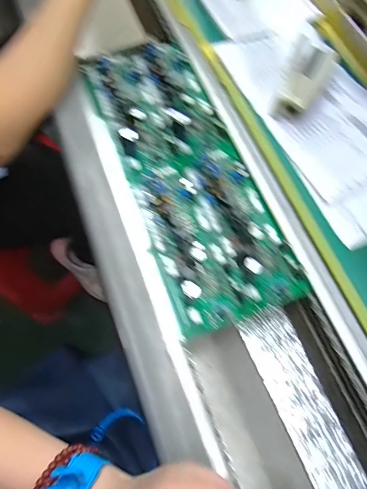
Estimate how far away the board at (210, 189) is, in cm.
37.6
